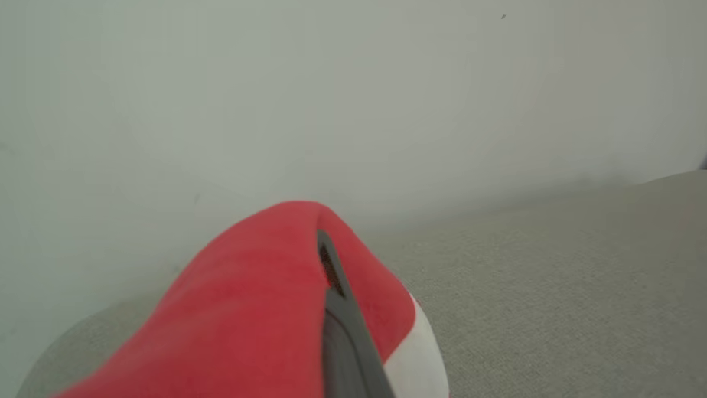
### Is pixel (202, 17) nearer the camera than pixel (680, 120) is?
yes

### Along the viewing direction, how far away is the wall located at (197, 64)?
308 mm

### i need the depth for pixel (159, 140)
324 mm

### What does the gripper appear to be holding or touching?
A red and white item that looks like fabric

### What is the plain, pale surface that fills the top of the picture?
A wall

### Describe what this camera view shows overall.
A red and white item, which looks soft and smooth, fills the lower middle of the view close to the camera, with a dark grey gripper part against it. Behind it is a grey, textured surface that looks like upholstery. A plain pale wall with a few small marks fills the upper part of the view.

